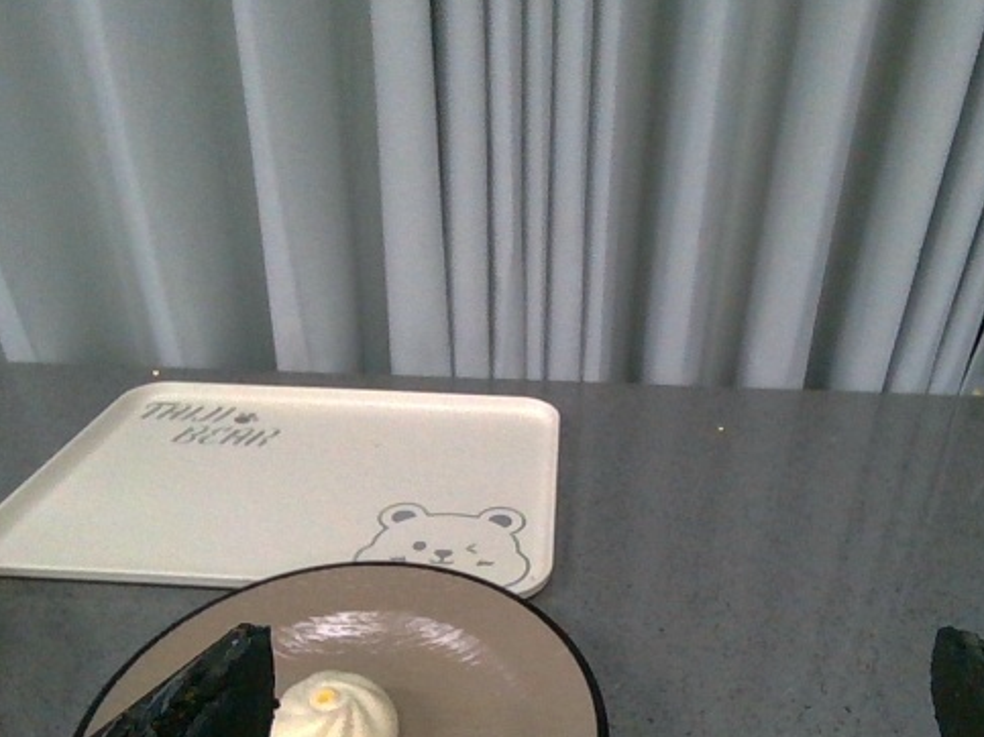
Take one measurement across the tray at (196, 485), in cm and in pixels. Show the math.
Actual size ≈ 37.1 cm
Edge pixels: (32, 477), (555, 499)
Size in the image = √((555 - 32)² + (499 - 477)²) = 523 px
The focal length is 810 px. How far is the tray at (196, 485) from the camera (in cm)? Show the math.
Depth = focal length · actual size / size in the image = 810 · 37.1 / 523 = 57.5 cm
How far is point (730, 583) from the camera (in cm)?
49.6
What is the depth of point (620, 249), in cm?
69.6
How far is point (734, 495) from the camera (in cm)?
58.9
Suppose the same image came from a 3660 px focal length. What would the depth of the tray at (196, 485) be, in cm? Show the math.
Depth = focal length · actual size / size in the image = 3660 · 37.1 / 523 = 259.6 cm
